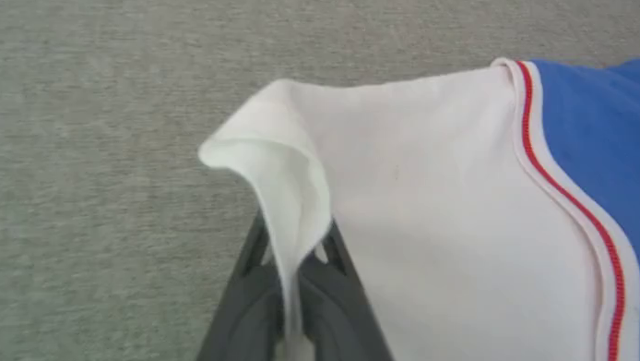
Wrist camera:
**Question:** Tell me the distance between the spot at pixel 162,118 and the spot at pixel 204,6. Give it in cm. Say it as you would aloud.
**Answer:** six centimetres

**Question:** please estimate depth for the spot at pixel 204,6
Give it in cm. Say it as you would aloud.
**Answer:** eighteen centimetres

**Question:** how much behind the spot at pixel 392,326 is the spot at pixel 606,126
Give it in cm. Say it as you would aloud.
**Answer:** five centimetres

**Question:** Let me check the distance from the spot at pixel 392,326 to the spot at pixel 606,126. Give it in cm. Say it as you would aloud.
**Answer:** twelve centimetres

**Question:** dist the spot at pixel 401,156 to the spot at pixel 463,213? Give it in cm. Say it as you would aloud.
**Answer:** three centimetres

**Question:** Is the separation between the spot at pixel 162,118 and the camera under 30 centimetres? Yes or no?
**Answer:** yes

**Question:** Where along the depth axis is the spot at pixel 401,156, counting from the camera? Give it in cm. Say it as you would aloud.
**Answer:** sixteen centimetres

